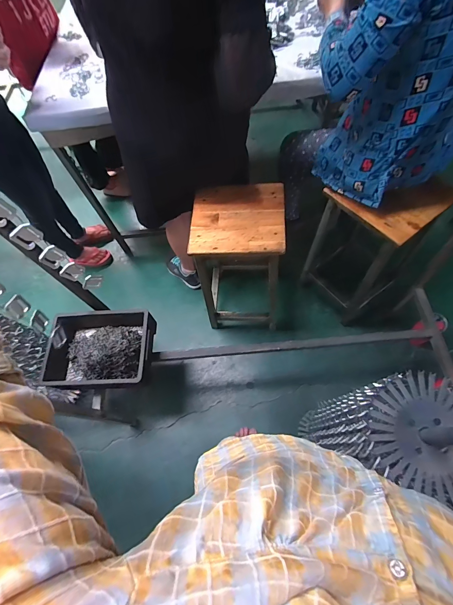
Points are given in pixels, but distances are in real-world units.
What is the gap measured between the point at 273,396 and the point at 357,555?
113.8 centimetres

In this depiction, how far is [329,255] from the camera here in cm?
146.4

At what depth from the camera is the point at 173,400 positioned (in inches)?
51.84

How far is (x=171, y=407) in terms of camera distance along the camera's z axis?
1.310 metres

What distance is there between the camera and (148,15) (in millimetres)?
626

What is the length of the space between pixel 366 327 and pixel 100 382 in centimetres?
115.4

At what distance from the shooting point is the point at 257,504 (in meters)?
0.214

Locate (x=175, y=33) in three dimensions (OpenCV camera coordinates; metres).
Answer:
(-0.111, -0.590, 0.653)

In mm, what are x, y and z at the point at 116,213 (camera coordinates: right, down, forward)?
(-740, -598, 2001)

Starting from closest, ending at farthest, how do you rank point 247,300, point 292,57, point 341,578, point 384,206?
1. point 341,578
2. point 384,206
3. point 292,57
4. point 247,300

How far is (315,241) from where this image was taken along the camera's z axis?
123.8cm

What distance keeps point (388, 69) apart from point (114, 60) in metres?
0.624

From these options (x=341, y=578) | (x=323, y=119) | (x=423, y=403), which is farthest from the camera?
(x=323, y=119)

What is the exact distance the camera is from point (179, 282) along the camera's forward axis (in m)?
1.528

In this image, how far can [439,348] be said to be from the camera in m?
0.983

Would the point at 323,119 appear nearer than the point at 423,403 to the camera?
No

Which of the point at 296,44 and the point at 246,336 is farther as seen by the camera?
the point at 246,336

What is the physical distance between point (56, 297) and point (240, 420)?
121.9cm

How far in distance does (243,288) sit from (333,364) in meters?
0.581

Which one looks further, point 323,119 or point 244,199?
point 323,119

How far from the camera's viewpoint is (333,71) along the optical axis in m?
0.630

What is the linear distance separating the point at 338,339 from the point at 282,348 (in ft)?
0.618

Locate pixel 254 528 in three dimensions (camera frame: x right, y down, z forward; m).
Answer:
(0.019, 0.150, 0.198)
